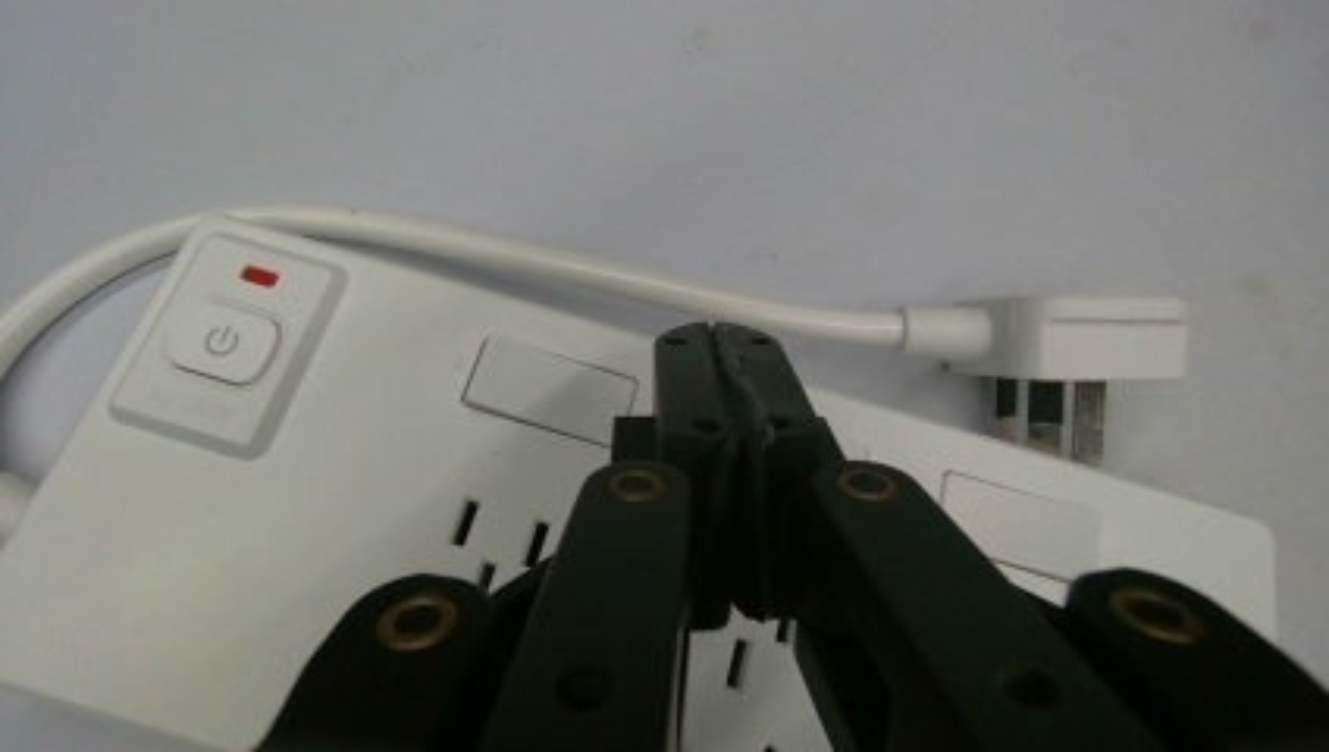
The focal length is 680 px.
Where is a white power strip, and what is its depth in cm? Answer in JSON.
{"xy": [340, 437], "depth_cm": 12.0}
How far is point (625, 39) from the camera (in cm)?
18.4
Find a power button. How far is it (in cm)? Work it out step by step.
Pixel: (224, 339)
Edges: (179, 329), (272, 358)
Size in pixels = sqrt((272 - 179)^2 + (358 - 329)^2) = 97 px
Physical size: about 1.8 cm
Distance from the camera = focal length * physical size / size in pixels = 680 * 1.8 / 97 = 12.6 cm
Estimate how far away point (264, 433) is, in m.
0.118
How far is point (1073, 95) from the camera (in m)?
0.190
